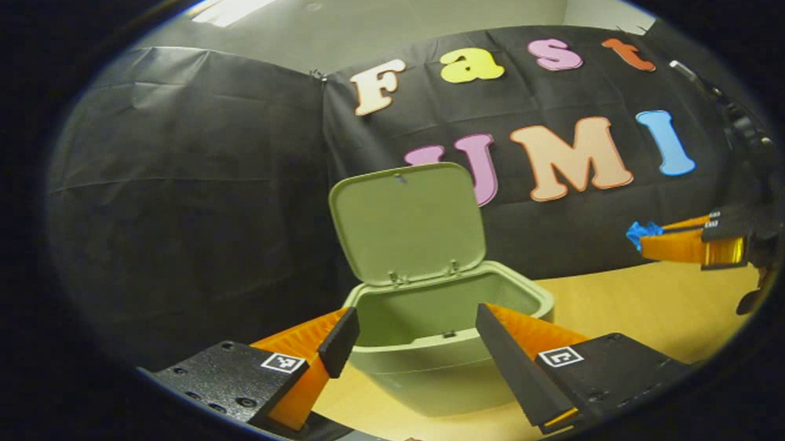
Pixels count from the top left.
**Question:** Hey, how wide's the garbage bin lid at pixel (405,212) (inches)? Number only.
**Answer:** 8.3

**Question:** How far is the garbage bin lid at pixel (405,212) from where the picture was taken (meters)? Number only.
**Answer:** 0.355

